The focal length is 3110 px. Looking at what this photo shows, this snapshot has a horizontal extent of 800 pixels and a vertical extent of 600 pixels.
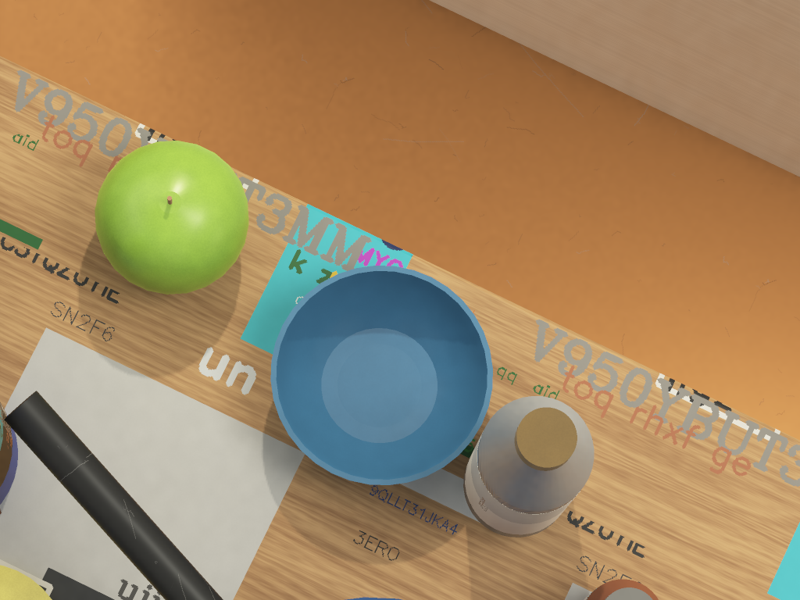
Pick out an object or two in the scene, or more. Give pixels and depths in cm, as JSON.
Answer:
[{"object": "bottle", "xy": [528, 466], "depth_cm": 154.0}]

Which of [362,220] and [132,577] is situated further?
[362,220]

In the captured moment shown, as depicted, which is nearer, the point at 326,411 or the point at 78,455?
the point at 78,455

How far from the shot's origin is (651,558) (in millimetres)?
1710

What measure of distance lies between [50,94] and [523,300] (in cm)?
74.9

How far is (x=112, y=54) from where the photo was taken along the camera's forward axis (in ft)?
8.017

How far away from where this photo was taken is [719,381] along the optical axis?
2417mm

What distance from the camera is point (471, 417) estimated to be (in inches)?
66.52

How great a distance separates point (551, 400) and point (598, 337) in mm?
837

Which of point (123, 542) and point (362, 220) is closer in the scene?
point (123, 542)

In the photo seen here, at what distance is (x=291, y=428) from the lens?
5.488 feet

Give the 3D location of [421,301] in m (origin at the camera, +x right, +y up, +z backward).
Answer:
(0.012, -0.001, -1.708)

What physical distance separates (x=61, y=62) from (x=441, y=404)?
82.0 centimetres

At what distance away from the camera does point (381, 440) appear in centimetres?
171.1

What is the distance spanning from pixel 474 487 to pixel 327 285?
139mm

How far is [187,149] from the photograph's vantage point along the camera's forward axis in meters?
1.675

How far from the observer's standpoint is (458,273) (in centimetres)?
242.4

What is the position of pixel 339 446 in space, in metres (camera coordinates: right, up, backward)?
(-0.033, -0.080, -1.701)
